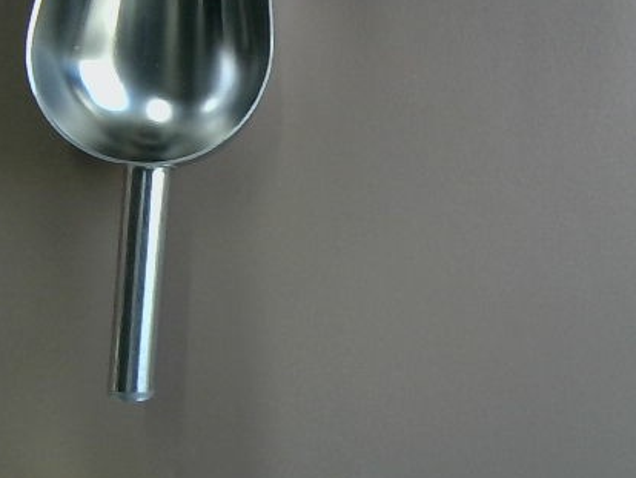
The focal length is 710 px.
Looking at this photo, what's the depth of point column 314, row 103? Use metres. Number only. 0.323
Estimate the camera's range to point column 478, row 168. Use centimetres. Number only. 32.2
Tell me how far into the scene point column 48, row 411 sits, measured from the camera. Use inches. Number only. 14.1
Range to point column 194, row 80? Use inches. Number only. 11.9
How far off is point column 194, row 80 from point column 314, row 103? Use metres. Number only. 0.055
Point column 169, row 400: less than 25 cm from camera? no
